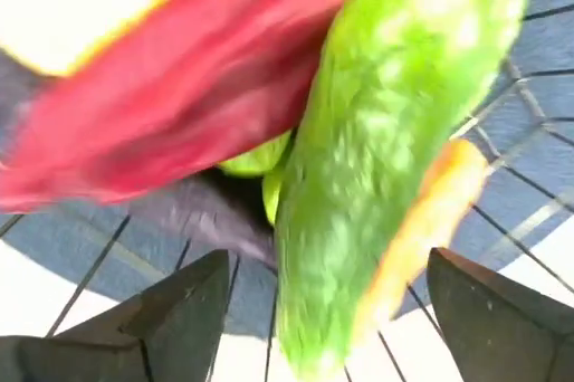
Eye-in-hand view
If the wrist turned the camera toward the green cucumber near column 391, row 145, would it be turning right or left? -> right
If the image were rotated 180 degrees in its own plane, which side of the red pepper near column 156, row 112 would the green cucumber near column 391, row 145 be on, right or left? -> left
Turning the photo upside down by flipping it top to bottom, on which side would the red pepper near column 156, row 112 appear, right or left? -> left
